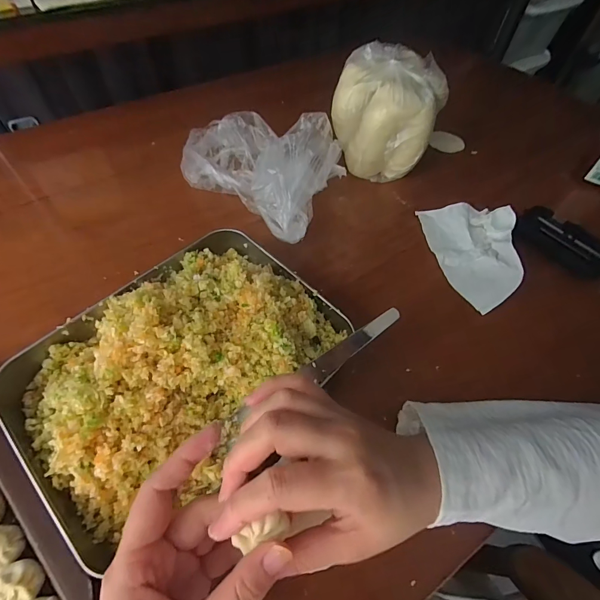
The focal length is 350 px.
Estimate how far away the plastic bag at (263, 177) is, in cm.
44.7
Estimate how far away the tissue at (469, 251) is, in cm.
40.8
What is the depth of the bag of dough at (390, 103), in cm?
48.4
